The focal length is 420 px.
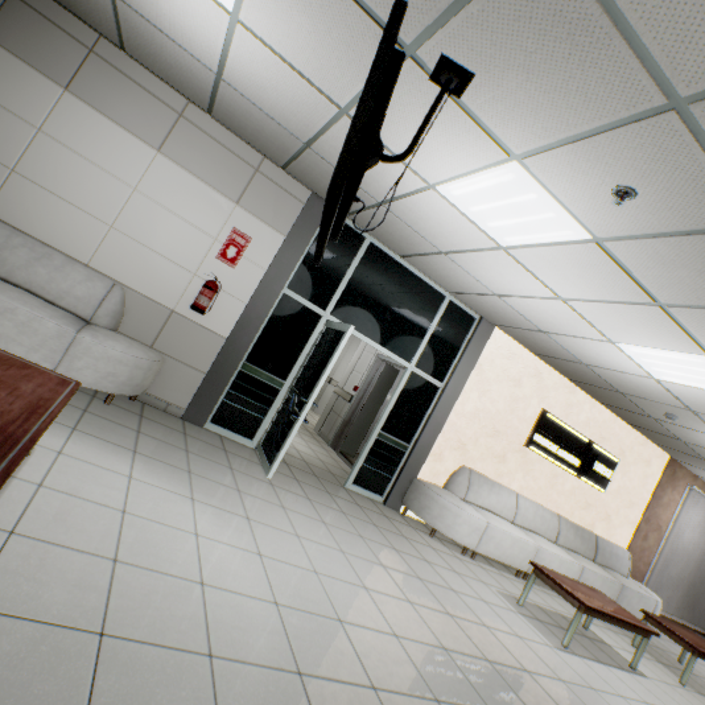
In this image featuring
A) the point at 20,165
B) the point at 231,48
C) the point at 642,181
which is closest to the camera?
the point at 642,181

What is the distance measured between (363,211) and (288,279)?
1.28 meters

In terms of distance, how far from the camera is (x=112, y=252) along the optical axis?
4584 millimetres

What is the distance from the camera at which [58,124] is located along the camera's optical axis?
4.18 meters

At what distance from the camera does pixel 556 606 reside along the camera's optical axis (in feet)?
21.0

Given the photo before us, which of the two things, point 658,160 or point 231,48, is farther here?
point 231,48

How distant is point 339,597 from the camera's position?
3193mm

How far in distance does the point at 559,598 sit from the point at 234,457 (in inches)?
225

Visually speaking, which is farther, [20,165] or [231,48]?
[20,165]

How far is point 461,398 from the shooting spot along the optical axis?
6.86 metres

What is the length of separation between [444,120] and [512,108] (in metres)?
0.53

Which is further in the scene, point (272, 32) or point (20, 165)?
point (20, 165)

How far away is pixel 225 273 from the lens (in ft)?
16.8

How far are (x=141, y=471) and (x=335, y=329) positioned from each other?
278 cm

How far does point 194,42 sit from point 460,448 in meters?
6.32

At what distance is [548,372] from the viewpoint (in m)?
7.55

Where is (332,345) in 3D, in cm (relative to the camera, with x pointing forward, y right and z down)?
(518, -26, -11)

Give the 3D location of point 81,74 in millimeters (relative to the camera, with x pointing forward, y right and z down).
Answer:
(4175, -2834, -2906)

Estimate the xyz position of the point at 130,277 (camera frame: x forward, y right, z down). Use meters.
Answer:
(4.70, -2.54, -0.86)

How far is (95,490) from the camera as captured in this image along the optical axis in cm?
275

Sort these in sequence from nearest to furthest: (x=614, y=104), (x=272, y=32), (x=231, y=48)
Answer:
1. (x=614, y=104)
2. (x=272, y=32)
3. (x=231, y=48)

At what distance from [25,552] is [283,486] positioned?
3.01 meters

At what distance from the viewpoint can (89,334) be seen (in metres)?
3.90
